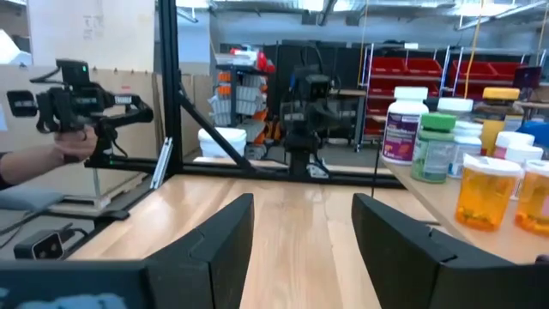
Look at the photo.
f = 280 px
Question: Robot, how far are your fingertips from the white bottle at column 407, row 110?
a: 741 mm
b: 408 mm
c: 1346 mm
d: 225 mm
Answer: b

Question: Lateral shift needed to align the end effector with the white cap at column 405, row 93?
a: 204 mm to the right
b: 204 mm to the left
Answer: a

Question: What forward distance along the tool axis separates the fingertips from the white cap at column 405, row 93?
a: 197 mm
b: 371 mm
Answer: b

